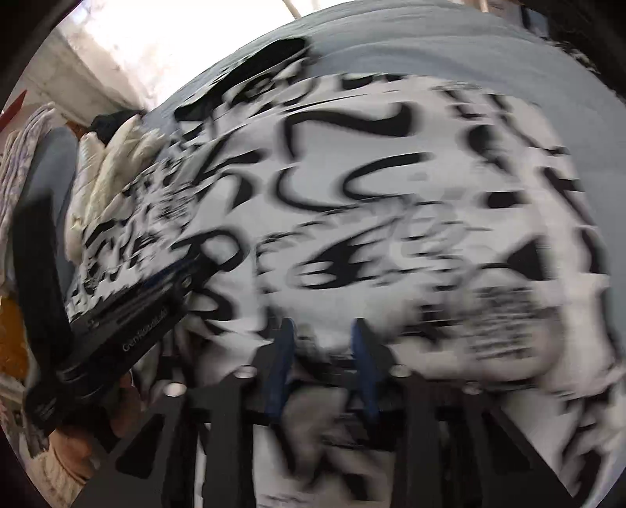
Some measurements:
Input: Point [241, 77] further away than point [349, 243]? Yes or no?
Output: yes
Input: Need depth of point [144, 292] from the camera.
Output: around 14.4cm
Input: depth from camera for point [249, 383]
Output: around 7.1cm
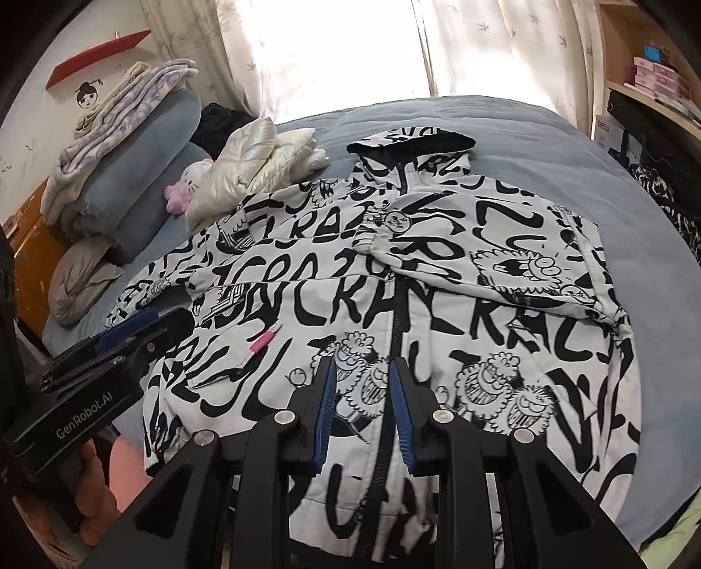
Input: Point [461, 407] further away than point [218, 229]? Yes or no?
Output: no
Input: Need depth of point [435, 438] from the camera.
Output: around 7.7cm
Input: depth from camera for point [500, 425]
Output: around 25.8cm
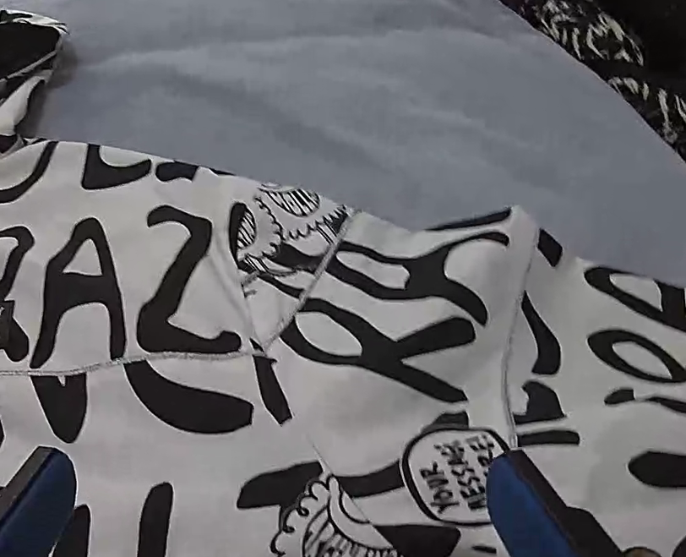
Input: Point [653, 5] further away than point [7, 248]? Yes or no?
Output: yes
Input: Need depth of point [19, 61] from the camera.
Output: around 37.9cm
Input: depth from camera for point [612, 60]
Output: around 83.8cm
